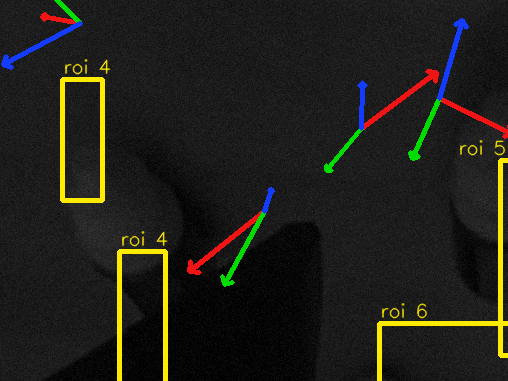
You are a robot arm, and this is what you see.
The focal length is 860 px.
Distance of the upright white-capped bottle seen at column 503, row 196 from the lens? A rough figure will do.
12 centimetres
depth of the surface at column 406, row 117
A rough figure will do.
14 centimetres
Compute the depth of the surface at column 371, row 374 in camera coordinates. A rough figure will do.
25 centimetres
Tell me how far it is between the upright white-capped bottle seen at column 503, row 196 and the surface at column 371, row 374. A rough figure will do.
13 centimetres
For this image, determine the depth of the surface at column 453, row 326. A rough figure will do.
21 centimetres
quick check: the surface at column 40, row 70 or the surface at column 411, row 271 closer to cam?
the surface at column 40, row 70
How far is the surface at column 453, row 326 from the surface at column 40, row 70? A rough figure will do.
12 centimetres
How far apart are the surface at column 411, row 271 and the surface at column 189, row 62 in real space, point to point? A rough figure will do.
8 centimetres
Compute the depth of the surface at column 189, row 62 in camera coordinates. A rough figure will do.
14 centimetres
